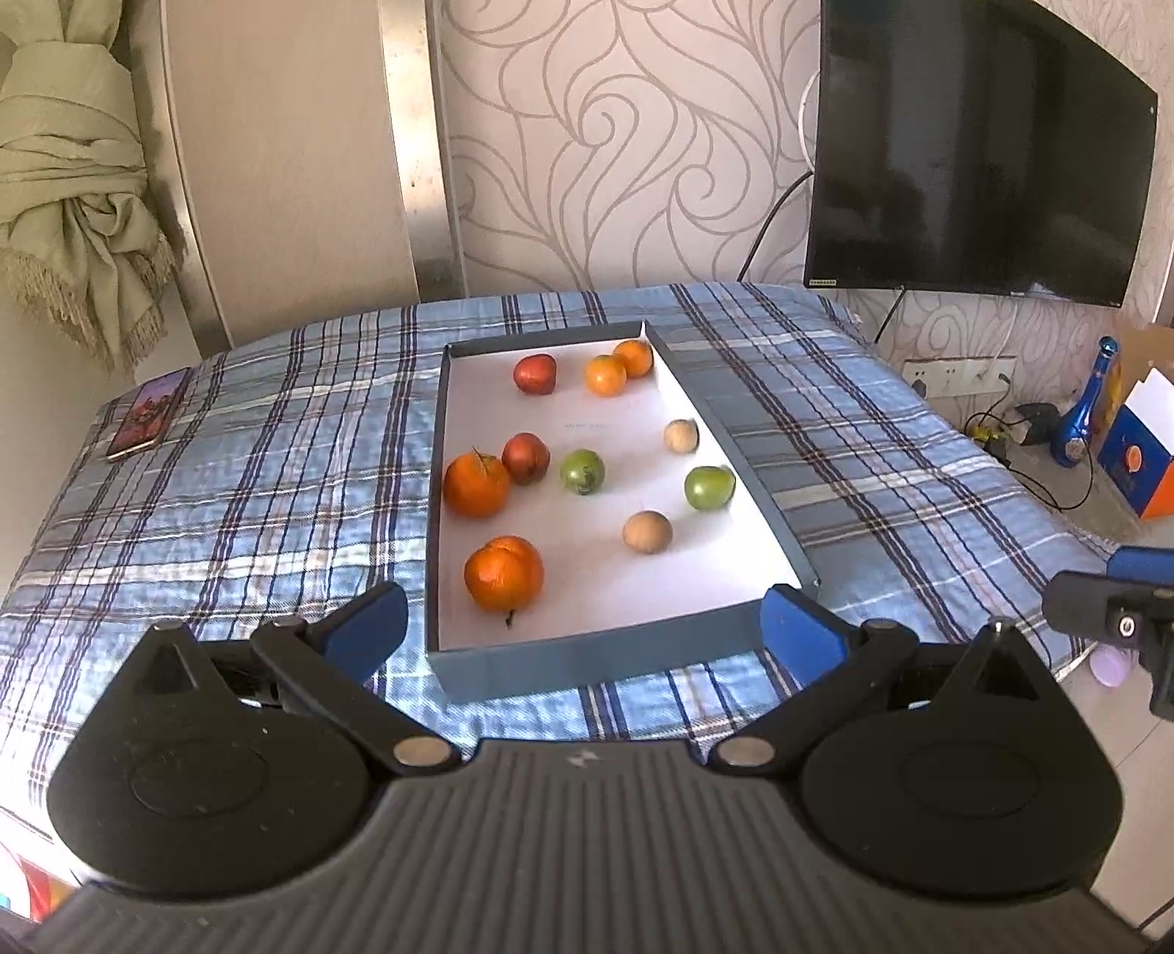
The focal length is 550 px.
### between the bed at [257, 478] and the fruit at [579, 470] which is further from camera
The bed is further.

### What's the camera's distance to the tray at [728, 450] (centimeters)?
The depth is 32.1 cm.

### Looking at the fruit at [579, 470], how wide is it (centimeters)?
2.7 cm wide.

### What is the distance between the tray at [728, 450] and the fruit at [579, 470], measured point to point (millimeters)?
Around 90 mm, point to point.

